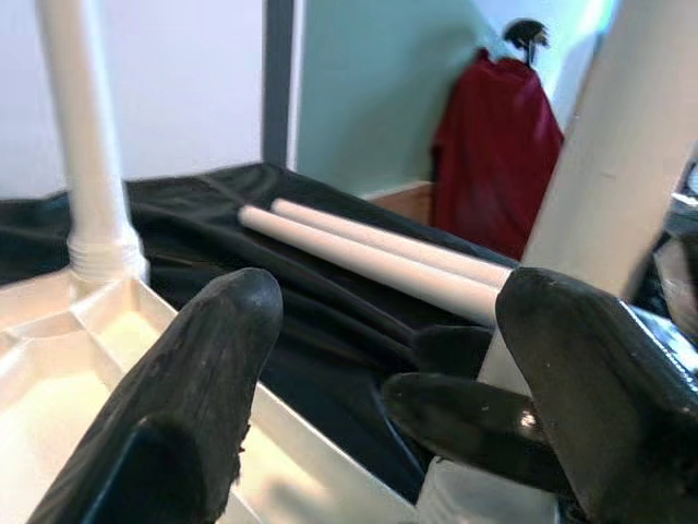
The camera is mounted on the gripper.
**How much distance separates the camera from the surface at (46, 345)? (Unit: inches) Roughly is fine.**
11 in

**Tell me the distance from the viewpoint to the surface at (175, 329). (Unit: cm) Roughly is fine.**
7 cm

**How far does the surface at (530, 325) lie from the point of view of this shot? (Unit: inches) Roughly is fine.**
3 in

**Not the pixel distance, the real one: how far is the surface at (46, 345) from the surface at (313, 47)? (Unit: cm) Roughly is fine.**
72 cm

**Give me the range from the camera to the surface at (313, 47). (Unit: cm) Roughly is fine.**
82 cm

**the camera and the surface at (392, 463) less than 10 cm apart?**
no

